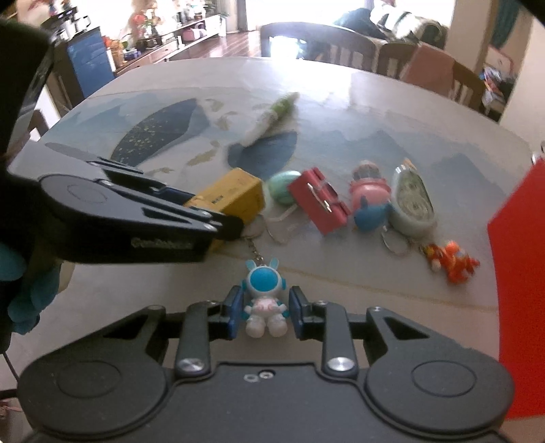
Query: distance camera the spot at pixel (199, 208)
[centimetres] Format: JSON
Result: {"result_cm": 16.8}
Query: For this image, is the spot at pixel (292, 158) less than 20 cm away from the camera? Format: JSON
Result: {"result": false}
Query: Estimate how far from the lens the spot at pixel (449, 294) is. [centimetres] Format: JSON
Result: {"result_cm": 16.7}
